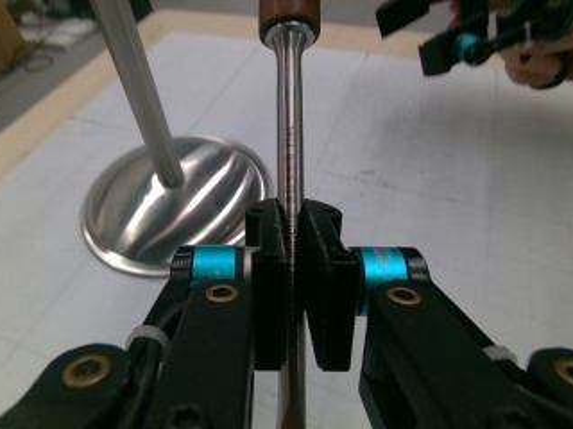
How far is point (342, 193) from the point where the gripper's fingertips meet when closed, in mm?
189

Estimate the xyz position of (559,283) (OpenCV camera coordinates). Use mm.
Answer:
(162, 41, 246)

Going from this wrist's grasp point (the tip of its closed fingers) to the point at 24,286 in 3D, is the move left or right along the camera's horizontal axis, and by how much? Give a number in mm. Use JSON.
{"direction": "left", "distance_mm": 176}

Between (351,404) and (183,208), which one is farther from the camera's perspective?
(183,208)

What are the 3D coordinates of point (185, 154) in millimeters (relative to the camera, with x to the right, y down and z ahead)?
(-84, -50, 315)

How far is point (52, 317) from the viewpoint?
230mm

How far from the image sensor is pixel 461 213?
0.924 feet

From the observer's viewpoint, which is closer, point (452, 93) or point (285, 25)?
point (285, 25)

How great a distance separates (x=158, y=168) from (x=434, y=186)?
0.202m

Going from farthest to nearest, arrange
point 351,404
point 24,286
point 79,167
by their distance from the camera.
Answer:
point 79,167, point 24,286, point 351,404

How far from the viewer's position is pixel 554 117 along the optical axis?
0.351 metres

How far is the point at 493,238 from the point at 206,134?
0.238m

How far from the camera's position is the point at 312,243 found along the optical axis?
81 mm

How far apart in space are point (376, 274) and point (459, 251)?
0.689 feet

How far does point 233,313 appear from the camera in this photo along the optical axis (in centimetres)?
6.2

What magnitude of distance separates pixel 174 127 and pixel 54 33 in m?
2.060

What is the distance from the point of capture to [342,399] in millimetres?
202

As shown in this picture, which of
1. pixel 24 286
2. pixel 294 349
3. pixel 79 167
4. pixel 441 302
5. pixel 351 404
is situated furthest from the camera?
pixel 79 167

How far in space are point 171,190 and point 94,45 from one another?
197.2 cm

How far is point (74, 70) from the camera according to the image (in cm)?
170.0

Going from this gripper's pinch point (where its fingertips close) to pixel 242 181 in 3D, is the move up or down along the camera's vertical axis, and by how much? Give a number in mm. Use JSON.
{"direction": "up", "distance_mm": 32}

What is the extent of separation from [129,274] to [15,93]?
5.933ft

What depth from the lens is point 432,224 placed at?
0.276 meters

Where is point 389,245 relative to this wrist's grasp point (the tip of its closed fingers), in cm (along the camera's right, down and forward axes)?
(6.7, 1.4, 15.1)

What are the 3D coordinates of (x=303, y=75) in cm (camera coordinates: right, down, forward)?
(1.7, -14.5, 40.7)

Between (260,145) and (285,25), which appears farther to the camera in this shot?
(260,145)

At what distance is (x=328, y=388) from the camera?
0.672 ft
